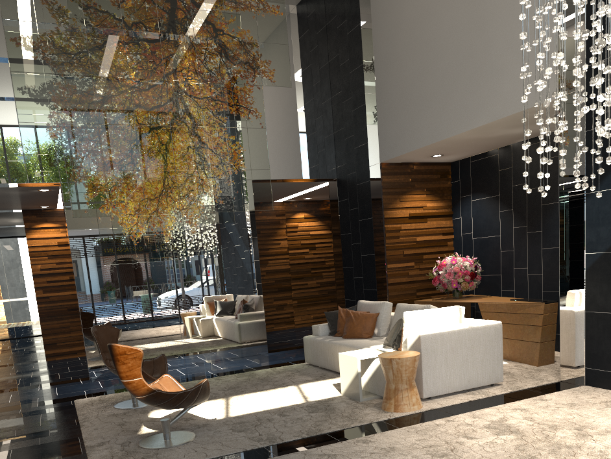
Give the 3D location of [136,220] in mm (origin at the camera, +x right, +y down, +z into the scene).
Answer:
(-2221, -104, 7579)

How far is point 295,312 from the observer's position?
12565 mm

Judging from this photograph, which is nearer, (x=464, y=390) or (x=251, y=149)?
(x=464, y=390)

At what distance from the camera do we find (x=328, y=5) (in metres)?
9.98

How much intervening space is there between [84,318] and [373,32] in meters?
5.81

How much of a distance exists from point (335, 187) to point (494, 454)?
6.79 metres

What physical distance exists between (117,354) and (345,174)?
19.8 feet

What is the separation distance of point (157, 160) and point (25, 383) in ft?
12.7

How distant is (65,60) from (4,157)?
62.2 inches

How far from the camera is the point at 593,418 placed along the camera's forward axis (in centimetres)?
428

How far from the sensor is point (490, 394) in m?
5.30

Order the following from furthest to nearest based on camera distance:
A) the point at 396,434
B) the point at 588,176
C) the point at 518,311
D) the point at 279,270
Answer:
the point at 279,270 > the point at 518,311 > the point at 588,176 > the point at 396,434

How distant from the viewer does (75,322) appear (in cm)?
1064

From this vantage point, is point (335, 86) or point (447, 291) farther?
point (335, 86)

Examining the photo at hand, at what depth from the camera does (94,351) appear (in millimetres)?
8013

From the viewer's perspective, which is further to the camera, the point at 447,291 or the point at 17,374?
the point at 17,374

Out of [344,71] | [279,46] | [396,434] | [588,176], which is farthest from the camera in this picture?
[344,71]

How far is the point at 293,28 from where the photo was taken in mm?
9827

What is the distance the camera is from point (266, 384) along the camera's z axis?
664cm

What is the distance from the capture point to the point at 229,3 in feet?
27.6

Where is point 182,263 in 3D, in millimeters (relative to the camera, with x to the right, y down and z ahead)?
(-1885, 528, 8688)

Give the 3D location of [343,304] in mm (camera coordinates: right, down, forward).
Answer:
(673, 1305, 9884)

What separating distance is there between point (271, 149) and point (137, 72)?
8.00 feet
